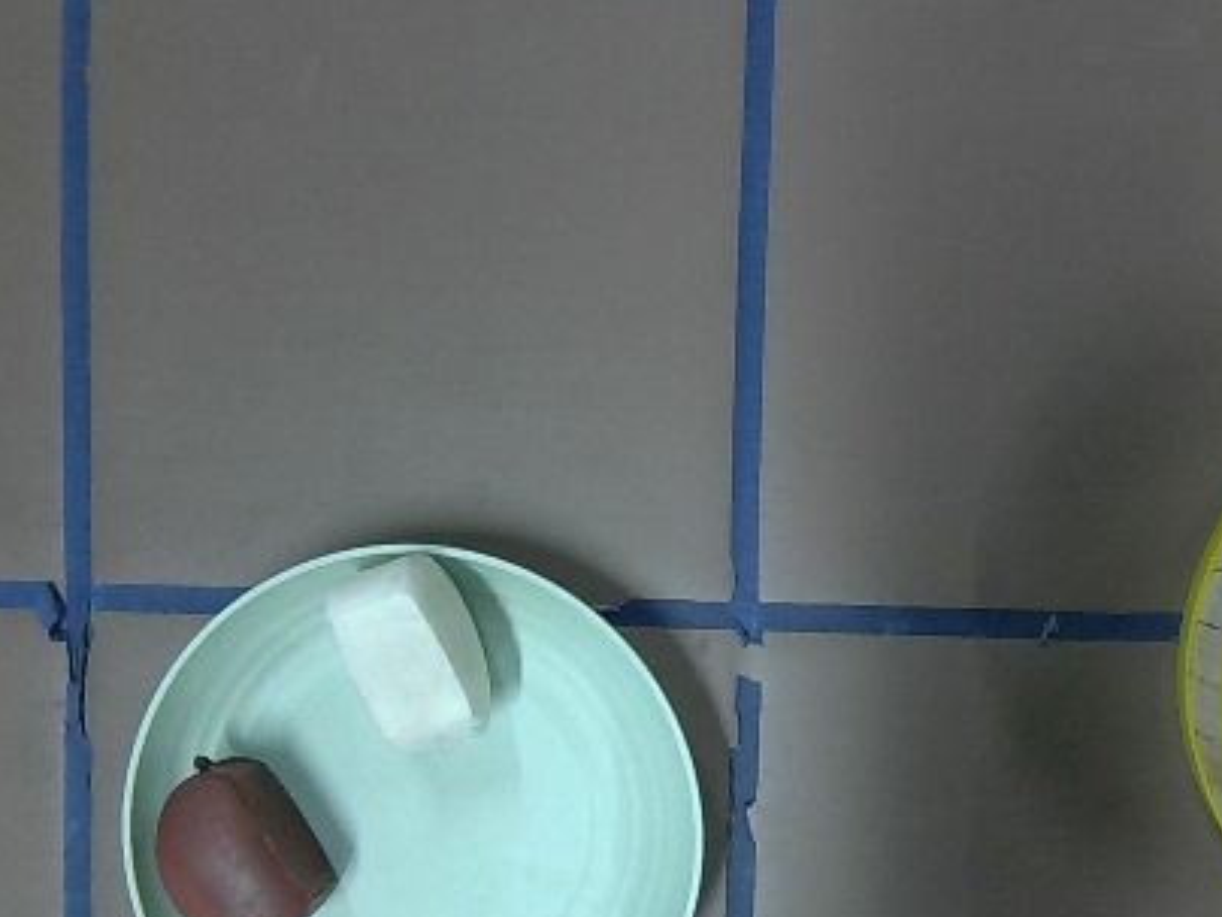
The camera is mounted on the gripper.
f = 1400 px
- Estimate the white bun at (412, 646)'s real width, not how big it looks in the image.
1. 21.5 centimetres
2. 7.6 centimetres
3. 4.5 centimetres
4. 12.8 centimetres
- 3. 4.5 centimetres
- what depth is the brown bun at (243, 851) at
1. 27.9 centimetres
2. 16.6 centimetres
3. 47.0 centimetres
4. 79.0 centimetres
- 3. 47.0 centimetres
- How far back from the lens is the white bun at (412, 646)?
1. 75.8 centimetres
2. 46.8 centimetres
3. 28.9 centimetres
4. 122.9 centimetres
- 2. 46.8 centimetres
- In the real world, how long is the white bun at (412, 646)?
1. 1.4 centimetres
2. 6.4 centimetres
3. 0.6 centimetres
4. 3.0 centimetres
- 2. 6.4 centimetres
